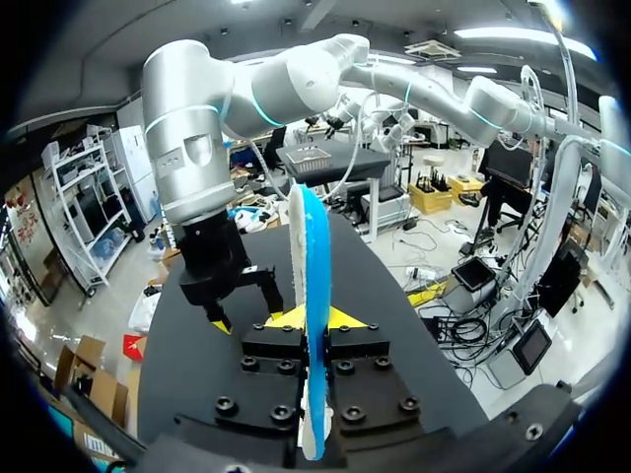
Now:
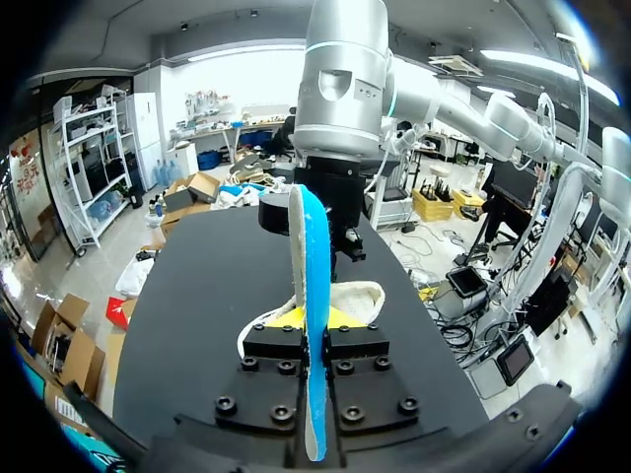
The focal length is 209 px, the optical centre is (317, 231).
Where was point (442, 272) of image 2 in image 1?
[448, 266]
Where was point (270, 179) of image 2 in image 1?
[262, 200]
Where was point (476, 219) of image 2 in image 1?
[477, 204]
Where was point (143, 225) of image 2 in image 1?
[147, 259]
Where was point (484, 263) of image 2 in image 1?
[490, 251]
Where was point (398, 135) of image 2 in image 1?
[385, 132]
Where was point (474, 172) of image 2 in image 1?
[469, 155]
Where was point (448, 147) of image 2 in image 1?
[438, 133]
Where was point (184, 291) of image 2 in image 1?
[186, 331]
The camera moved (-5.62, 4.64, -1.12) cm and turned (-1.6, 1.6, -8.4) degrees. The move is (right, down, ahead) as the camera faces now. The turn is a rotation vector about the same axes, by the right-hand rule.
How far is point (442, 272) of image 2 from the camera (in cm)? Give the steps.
Match in image 1: (448, 266)
Lens distortion: too large to triangulate
Depth by eye: about 152.7 cm
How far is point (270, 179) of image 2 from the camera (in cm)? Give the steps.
Match in image 1: (262, 200)
Lens distortion: small
With the camera's turn undone = (262, 200) rotated by (1.6, -1.6, 8.4) degrees = (261, 186)
Parallax in x = 261 - 270 = -9 px, too small to triangulate
Depth by eye: about 134.7 cm
